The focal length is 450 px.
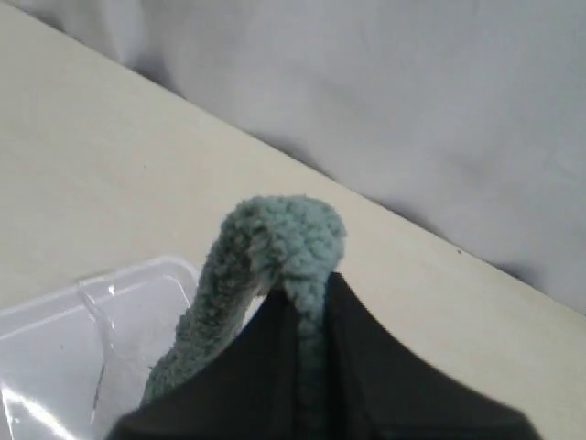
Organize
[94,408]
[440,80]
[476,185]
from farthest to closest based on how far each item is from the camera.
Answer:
[476,185] → [440,80] → [94,408]

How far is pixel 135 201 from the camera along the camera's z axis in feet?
1.56

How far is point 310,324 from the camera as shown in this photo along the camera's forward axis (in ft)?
0.33

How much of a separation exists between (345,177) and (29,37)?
41.4cm

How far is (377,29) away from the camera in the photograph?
0.43m

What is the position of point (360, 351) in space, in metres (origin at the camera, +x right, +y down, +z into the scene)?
(0.012, 0.026, 0.077)

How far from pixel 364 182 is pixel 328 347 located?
51.9cm

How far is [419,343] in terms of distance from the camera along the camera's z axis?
52.9cm

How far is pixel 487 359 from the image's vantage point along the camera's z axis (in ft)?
1.82

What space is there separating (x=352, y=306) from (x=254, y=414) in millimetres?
44

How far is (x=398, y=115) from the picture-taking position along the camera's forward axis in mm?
500

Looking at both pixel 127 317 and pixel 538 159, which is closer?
pixel 127 317

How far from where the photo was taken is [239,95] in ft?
1.80

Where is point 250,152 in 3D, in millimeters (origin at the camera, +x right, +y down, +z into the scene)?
(-53, -62, 573)

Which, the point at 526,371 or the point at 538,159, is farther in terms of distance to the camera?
the point at 526,371

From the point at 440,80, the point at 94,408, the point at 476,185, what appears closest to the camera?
the point at 94,408

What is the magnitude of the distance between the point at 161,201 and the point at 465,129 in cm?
33.7

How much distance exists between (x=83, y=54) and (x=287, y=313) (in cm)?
55.4

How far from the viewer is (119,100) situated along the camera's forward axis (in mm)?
533

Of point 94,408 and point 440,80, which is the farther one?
point 440,80

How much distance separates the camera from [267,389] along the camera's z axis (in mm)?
64

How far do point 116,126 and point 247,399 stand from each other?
19.87 inches

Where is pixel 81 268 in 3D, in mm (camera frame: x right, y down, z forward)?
(-196, 61, 422)
